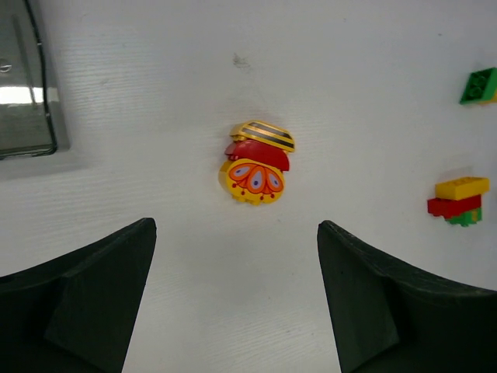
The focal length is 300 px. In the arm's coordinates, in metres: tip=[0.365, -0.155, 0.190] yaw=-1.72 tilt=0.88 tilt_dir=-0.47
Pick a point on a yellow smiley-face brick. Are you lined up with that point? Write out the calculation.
Yellow smiley-face brick: pixel (458, 189)
Where the gripper would land, going straight down: (181, 197)
Gap right in the image ≈ 0.353 m
Gap up in the image ≈ 0.006 m
Image right, in the arm's axes = (cos(yaw), sin(yaw)) = (cos(-1.72), sin(-1.72)) = (-0.149, -0.989)
Image up, in the arm's axes = (-sin(yaw), cos(yaw)) = (0.989, -0.149)
Move = gap right × image right + gap up × image up = 0.353 × (-0.149, -0.989) + 0.006 × (0.989, -0.149) = (-0.047, -0.350) m
New position = tip + move = (0.365, -0.155) + (-0.047, -0.350) = (0.318, -0.505) m
Distance to move = √((-0.047)² + (-0.350)²) = 0.353 m
Lined up (within 0.02 m)? 0.353 ≥ 0.02, so no
